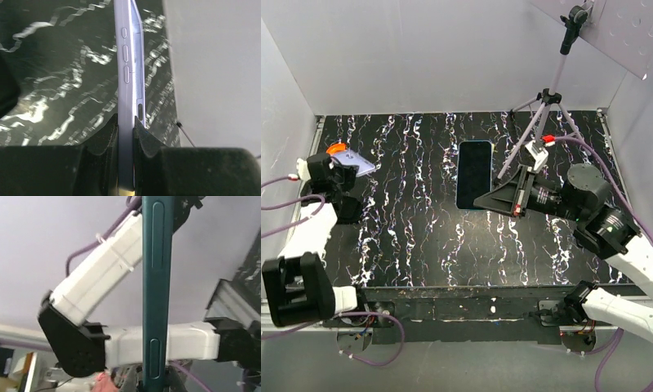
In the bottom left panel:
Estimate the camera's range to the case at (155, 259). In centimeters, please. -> Maybe 9.4 centimeters.
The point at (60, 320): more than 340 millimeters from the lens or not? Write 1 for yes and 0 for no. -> 1
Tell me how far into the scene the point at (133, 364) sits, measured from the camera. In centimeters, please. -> Roughly 49.5 centimeters from the viewpoint.
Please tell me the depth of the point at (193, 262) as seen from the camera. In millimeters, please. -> Looks like 795 millimeters.
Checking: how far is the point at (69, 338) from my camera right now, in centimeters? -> Approximately 44.5 centimeters.
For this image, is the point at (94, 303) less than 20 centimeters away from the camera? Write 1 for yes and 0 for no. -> 0
